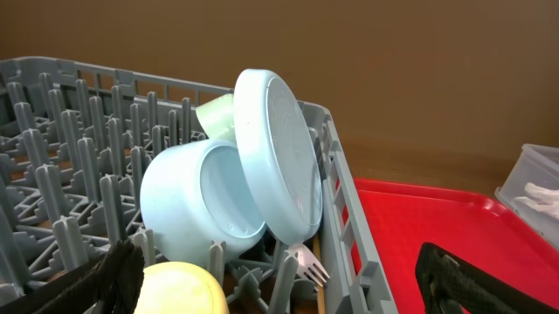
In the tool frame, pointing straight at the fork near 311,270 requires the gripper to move down.
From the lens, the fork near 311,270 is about 27 centimeters away.
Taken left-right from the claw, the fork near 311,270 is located 3 centimeters to the right.
